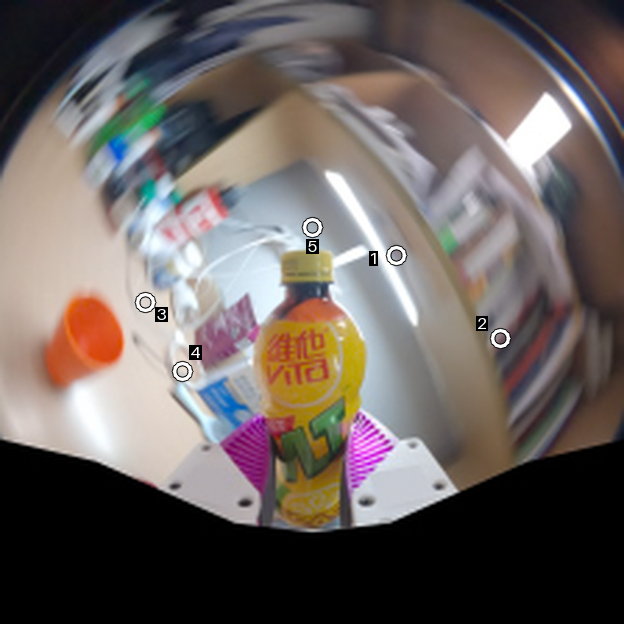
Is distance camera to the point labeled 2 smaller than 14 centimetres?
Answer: Nope
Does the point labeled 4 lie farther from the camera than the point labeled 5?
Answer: Nope
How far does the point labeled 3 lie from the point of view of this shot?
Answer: The point labeled 3 sits 37.0 centimetres from the camera.
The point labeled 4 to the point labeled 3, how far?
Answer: In the real scene, the point labeled 4 and the point labeled 3 are separated by 14.5 centimetres, point to point.
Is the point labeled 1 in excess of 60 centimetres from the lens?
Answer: Nope
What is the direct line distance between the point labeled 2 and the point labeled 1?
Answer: The actual distance between the point labeled 2 and the point labeled 1 is close to 24.1 centimetres.
